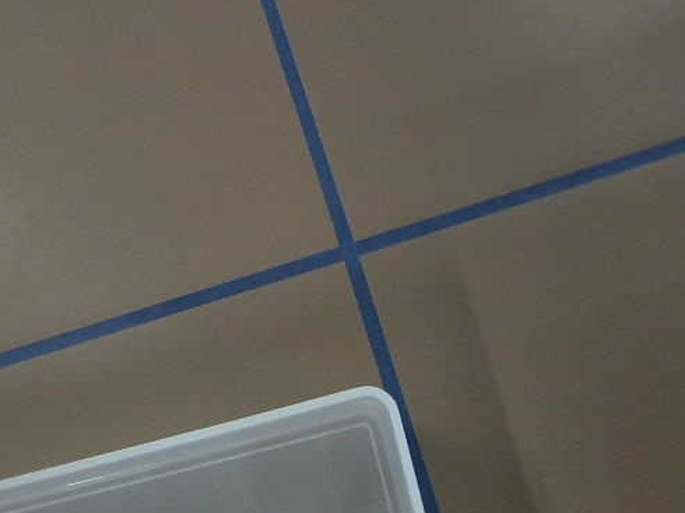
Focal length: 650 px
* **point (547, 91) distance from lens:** 45cm
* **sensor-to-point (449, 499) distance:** 39cm
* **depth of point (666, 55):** 45cm
